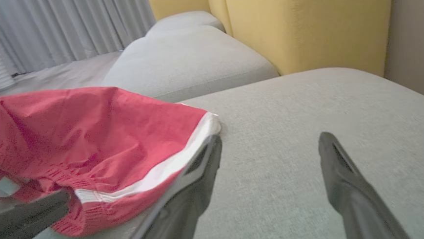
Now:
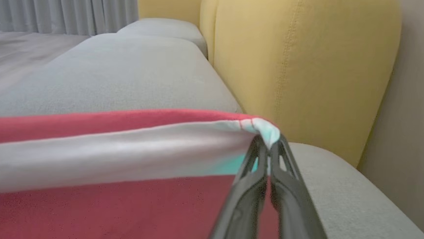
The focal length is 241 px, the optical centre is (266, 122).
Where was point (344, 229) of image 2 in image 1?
[359, 97]
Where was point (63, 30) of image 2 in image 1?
[96, 52]
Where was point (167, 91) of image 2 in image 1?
[209, 61]
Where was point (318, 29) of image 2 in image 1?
out of view
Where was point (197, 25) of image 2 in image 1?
[208, 11]
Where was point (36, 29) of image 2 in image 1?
[74, 58]
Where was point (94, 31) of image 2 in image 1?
[121, 45]
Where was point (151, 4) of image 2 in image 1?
[163, 4]
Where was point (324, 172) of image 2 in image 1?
[343, 76]
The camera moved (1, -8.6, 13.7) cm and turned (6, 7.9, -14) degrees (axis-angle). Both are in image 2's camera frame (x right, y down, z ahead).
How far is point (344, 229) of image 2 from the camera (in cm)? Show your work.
Match in image 1: (359, 97)
Lens distortion: small
Corrected for the turn = (359, 97) rotated by (-6, -7.9, 14) degrees = (323, 141)
Shift in y = 141 - 229 = -88 px
Pixels from centre = 141 - 122 = 19 px
Depth = (focal length * move down - pixels from centre * move ahead) / shift = (241 * (-8.6) - 19 * 13.7) / (-88) = (-2072.6 - 260.3) / (-88) = -2332.9 / (-88) = 26.5 cm
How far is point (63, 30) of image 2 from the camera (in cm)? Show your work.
Match in image 1: (96, 52)
Lens distortion: too large to triangulate
Depth by eye ~ 291.8 cm
